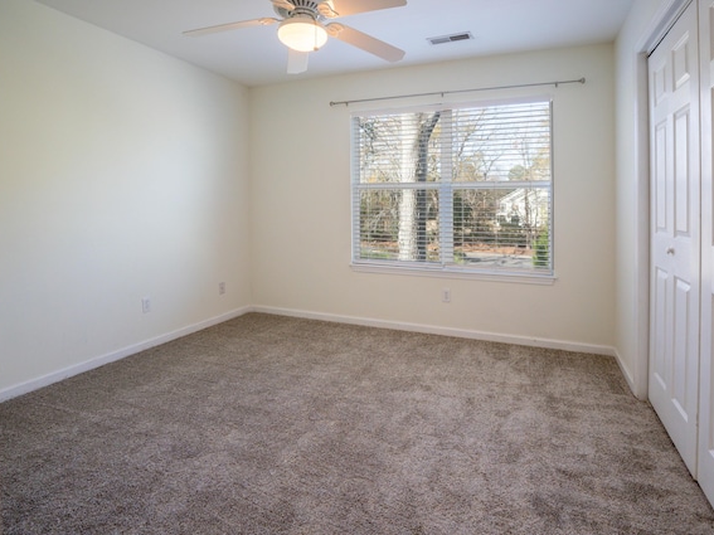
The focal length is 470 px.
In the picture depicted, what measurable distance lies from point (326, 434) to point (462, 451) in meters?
0.70

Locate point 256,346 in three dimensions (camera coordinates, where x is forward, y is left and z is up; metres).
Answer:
(4.04, 0.85, -0.67)

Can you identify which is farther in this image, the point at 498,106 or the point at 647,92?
the point at 498,106

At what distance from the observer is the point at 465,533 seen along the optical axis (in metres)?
1.71

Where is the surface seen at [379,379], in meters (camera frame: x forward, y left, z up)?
(3.27, -0.16, -0.78)

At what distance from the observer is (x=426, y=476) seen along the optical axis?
6.81 ft

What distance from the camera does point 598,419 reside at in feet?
8.51

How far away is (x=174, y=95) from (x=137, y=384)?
250 cm

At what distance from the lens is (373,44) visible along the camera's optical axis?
105 inches

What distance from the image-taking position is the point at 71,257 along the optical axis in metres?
3.36

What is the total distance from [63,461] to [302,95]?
12.5 feet

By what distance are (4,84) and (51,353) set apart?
1.72 metres

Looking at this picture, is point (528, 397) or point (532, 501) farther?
point (528, 397)

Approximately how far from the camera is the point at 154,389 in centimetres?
312

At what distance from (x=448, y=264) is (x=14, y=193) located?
3.30 metres

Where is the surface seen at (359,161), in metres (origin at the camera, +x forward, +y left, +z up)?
(4.67, -0.03, 1.05)

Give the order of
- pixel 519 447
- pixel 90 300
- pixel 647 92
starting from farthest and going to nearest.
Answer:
pixel 90 300, pixel 647 92, pixel 519 447

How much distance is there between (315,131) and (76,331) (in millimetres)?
2787

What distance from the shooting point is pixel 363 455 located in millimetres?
2264

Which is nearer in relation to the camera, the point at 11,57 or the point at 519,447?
the point at 519,447

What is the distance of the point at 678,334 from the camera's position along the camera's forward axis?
2.25 m

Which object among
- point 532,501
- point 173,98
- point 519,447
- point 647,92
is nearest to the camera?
point 532,501

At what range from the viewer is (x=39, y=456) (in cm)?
229
